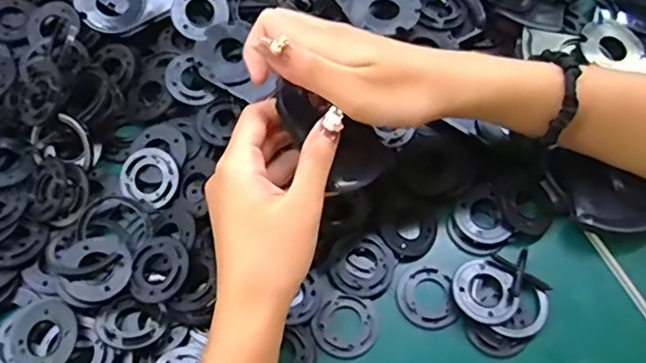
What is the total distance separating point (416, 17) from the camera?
1.433 ft

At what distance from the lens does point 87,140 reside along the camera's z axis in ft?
1.30

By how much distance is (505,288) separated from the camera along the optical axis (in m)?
0.38

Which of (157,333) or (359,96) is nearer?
(359,96)

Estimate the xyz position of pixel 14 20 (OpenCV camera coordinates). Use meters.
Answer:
(-0.250, -0.131, 0.461)

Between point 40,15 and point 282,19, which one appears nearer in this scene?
point 282,19

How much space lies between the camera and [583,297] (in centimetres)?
39.1

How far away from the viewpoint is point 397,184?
15.86 inches

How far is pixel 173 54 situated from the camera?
45.0 centimetres

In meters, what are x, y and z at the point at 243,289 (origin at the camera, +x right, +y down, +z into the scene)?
(-0.041, 0.056, 0.295)

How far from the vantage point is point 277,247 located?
0.997 ft

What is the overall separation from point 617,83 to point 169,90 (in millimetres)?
308

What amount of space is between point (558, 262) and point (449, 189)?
9.1 centimetres

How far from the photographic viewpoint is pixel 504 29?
0.46 meters

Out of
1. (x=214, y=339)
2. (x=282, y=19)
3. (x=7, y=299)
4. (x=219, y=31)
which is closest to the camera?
(x=214, y=339)

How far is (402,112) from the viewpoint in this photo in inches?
12.63

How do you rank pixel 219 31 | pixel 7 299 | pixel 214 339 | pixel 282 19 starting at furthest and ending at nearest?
pixel 219 31
pixel 7 299
pixel 282 19
pixel 214 339

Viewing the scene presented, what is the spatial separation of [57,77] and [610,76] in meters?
0.37

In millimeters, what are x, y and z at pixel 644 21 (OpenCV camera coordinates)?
(267, -132, 472)

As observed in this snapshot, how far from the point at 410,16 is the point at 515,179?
14.6cm

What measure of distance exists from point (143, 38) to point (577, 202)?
35.8cm

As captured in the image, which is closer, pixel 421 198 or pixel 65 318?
pixel 65 318

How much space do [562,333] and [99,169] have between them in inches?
13.70
